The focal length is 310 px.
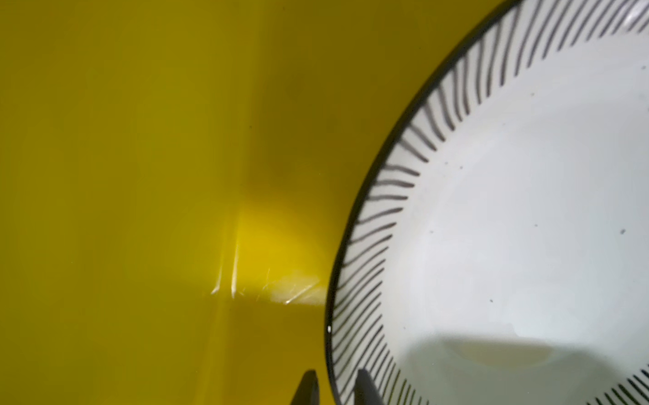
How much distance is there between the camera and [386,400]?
0.389 feet

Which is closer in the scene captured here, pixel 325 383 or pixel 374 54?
pixel 374 54

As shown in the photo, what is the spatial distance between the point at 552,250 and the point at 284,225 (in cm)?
10.5

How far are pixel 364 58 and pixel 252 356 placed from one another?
121mm

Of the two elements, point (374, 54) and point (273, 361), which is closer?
point (374, 54)

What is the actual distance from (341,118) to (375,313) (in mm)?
64

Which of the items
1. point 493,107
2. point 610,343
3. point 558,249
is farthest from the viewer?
point 610,343

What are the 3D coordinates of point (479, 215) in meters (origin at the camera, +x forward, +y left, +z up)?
(0.108, -0.055, -0.005)

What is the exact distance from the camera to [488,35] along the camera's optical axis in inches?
2.61

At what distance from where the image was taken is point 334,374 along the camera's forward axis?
91 mm

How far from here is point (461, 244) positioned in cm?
11.1

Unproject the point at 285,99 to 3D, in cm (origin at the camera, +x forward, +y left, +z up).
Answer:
(10.3, 1.3, 3.2)

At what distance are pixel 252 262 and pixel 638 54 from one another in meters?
0.141

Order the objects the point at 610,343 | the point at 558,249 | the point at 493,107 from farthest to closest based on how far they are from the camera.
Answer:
1. the point at 610,343
2. the point at 558,249
3. the point at 493,107

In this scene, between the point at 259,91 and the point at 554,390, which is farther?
the point at 554,390

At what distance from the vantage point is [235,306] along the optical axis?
0.415 ft

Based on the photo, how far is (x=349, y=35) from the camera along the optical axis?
0.098 m

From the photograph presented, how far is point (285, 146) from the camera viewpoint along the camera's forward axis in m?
0.108

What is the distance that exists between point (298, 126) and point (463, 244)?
0.071 metres

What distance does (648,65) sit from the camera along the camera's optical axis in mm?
92

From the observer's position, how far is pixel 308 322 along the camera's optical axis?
0.435 feet

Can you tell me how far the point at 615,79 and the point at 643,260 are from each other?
0.081 meters

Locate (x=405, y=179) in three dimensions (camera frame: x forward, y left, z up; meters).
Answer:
(0.086, -0.023, 0.006)
